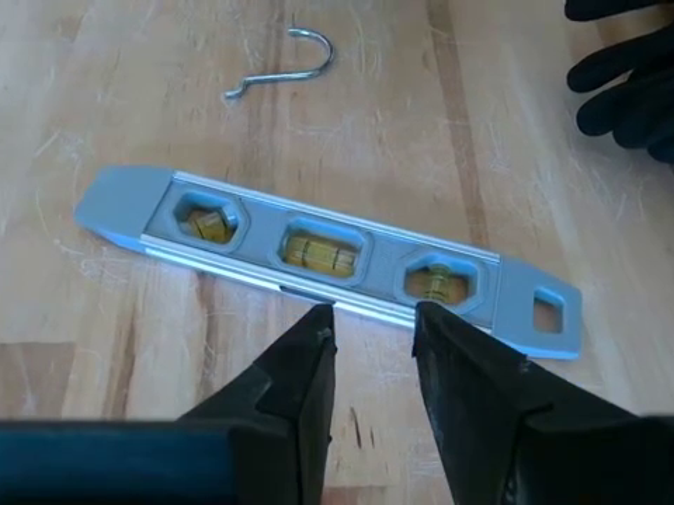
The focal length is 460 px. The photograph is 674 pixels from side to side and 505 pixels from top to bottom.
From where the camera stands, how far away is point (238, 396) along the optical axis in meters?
0.063

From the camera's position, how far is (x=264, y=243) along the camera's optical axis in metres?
0.199

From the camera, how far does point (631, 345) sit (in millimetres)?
199

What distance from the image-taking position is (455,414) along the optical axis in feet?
0.270

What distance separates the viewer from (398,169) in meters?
0.238

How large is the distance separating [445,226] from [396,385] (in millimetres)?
81

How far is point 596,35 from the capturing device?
0.969ft

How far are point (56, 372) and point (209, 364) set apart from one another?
62 mm

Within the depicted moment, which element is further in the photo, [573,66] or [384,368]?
[573,66]

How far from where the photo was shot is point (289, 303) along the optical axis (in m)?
0.201

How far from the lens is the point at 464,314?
188mm

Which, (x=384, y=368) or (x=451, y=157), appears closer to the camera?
(x=384, y=368)

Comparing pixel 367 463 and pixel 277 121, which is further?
pixel 277 121

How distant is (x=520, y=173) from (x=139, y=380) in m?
0.208

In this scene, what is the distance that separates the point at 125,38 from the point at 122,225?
0.475 feet

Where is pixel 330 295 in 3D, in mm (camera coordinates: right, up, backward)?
(-3, -18, -190)

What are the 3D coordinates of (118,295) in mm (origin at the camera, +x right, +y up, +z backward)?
(-96, -19, -199)
